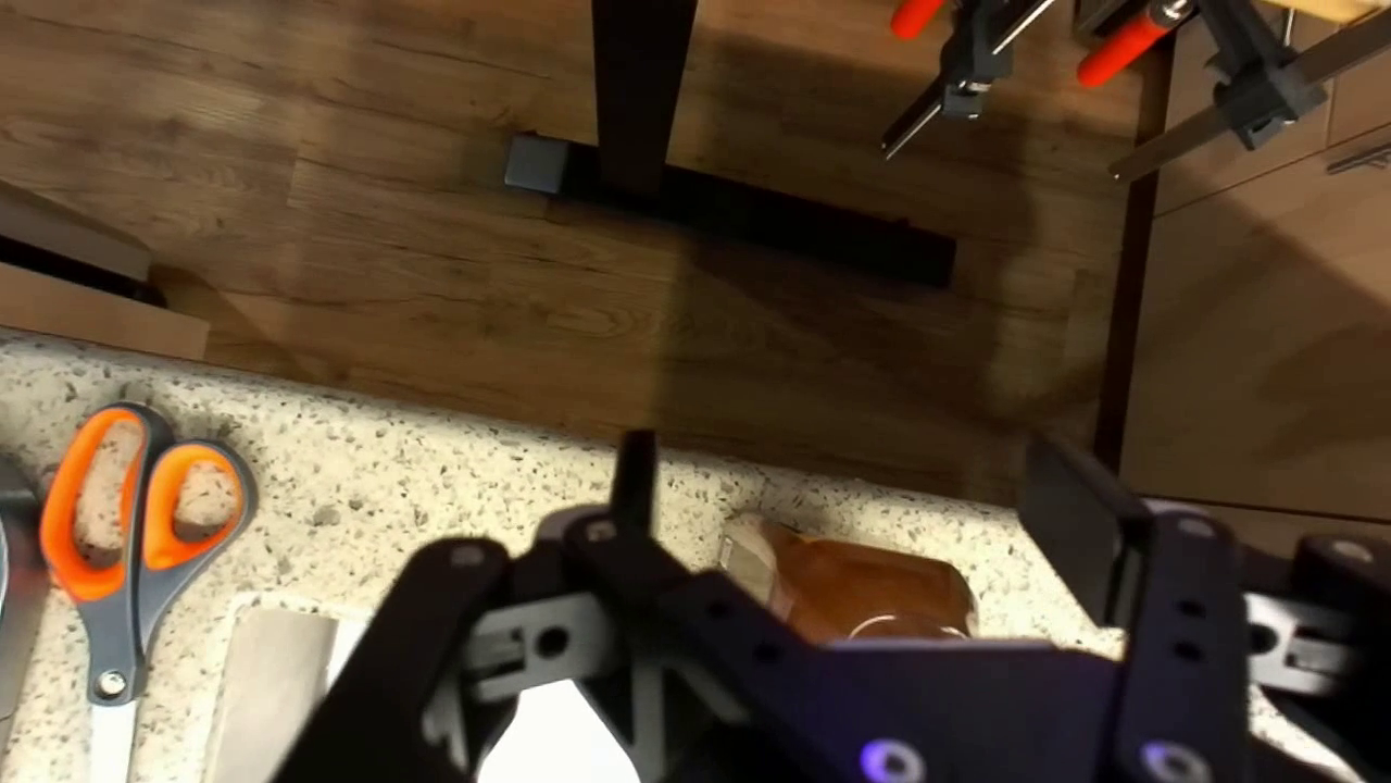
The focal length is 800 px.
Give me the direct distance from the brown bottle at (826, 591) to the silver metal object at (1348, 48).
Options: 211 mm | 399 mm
399 mm
